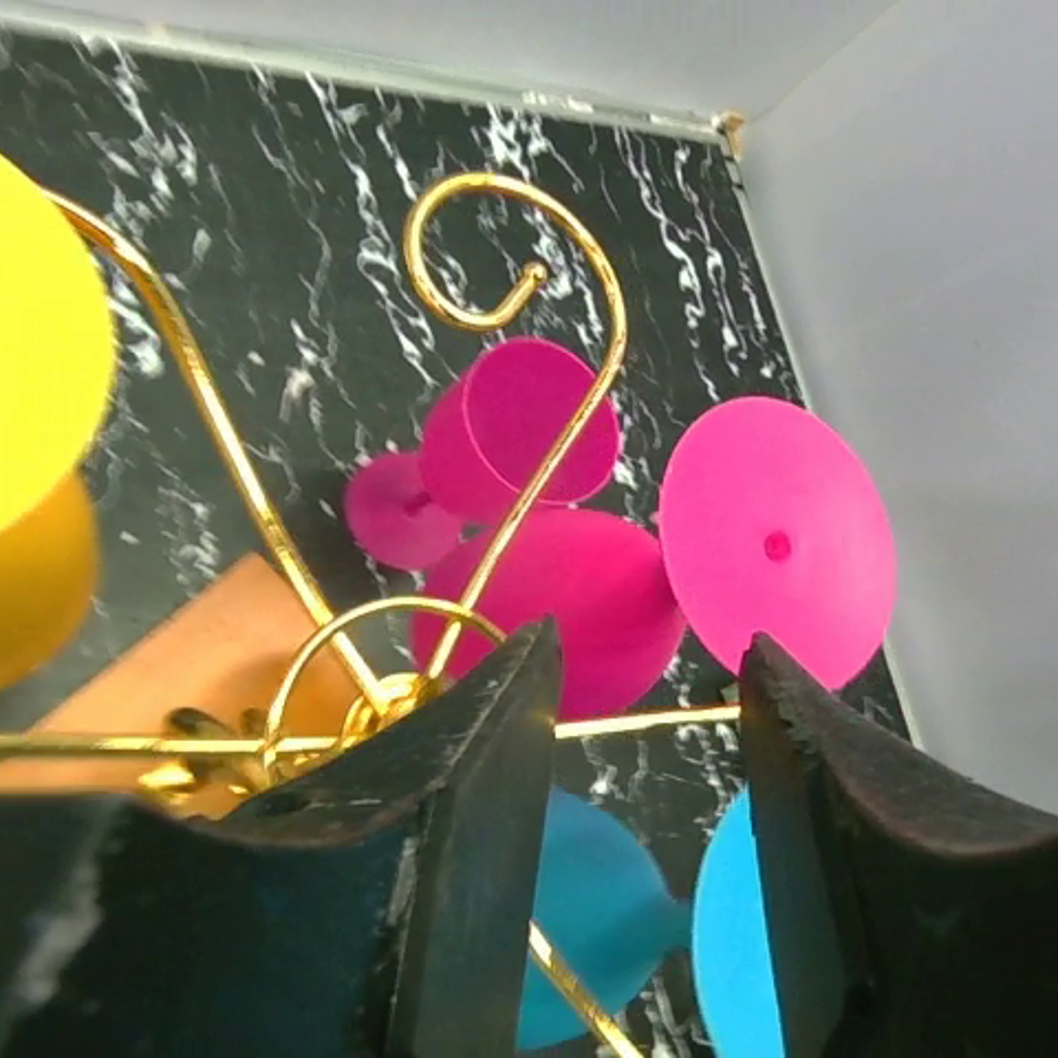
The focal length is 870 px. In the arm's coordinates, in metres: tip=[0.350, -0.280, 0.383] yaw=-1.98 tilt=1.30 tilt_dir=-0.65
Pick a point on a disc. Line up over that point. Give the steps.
Disc: at (772, 516)
Where the gripper would land: (168, 766)
Error right in the image ≈ 0.059 m
Error up in the image ≈ 0.045 m
Image right, in the arm's axes = (cos(yaw), sin(yaw)) = (cos(-1.98), sin(-1.98)) = (-0.398, -0.917)
Image up, in the arm's axes = (-sin(yaw), cos(yaw)) = (0.917, -0.398)
Move = error right × image right + error up × image up = 0.059 × (-0.398, -0.917) + 0.045 × (0.917, -0.398) = (0.018, -0.072) m
Goal = tip + move = (0.350, -0.280) + (0.018, -0.072) = (0.368, -0.352) m
Length of the move = √(0.018² + (-0.072)²) = 0.074 m
Lined up before the move (within 0.02 m)? 0.074 ≥ 0.02, so no
